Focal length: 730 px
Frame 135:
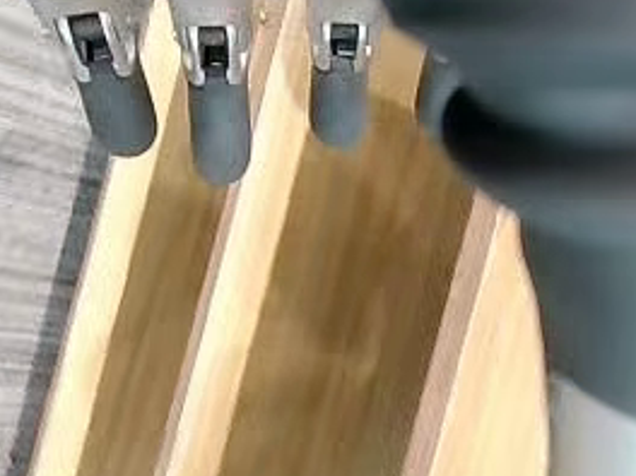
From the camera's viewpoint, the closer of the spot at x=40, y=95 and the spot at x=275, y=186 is the spot at x=275, y=186.
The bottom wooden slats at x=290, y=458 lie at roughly 15.9 in from the camera.
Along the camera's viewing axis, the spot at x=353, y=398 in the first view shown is 16.7 in out.
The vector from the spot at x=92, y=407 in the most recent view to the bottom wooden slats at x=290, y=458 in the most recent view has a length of 7.2 in.
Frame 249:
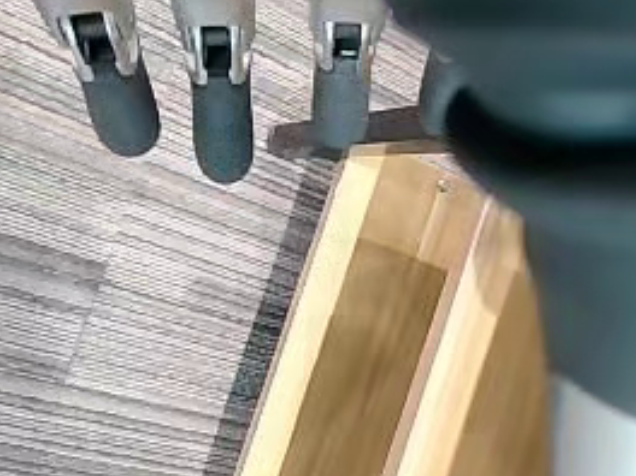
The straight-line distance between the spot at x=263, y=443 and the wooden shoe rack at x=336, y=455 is 2.2 in.
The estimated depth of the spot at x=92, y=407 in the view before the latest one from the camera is 20.1 in.
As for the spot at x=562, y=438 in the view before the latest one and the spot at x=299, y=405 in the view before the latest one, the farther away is the spot at x=299, y=405 in the view before the latest one.
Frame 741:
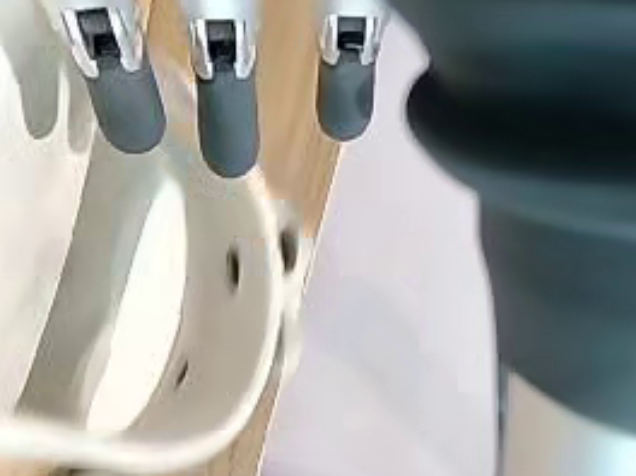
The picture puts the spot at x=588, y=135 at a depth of 1.9 in.
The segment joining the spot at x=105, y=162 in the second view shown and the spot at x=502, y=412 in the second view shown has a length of 13.3 in.
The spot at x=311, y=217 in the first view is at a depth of 15.3 in.
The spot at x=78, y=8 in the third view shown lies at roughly 4.7 in from the camera.
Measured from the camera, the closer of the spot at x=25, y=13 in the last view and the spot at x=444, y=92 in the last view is the spot at x=444, y=92 in the last view.
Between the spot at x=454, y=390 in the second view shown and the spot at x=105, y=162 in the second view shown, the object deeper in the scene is the spot at x=105, y=162 in the second view shown.
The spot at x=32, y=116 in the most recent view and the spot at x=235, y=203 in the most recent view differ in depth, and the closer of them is the spot at x=32, y=116 in the most recent view.
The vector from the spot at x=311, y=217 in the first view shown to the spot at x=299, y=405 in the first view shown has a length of 4.2 in.
